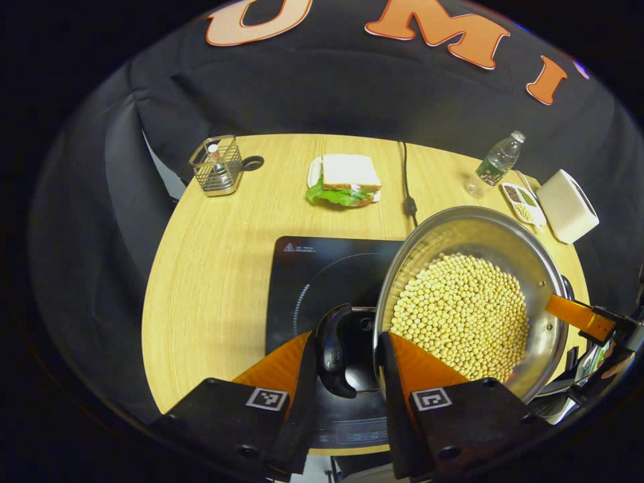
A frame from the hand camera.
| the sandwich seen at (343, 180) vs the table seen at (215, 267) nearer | The table. |
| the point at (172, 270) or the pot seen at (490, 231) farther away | The point at (172, 270). |
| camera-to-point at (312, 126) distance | 0.551 m. |
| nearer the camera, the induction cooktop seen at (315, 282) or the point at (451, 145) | The induction cooktop seen at (315, 282). |
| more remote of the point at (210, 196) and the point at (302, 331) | The point at (210, 196). |
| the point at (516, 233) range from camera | 0.183 m. |
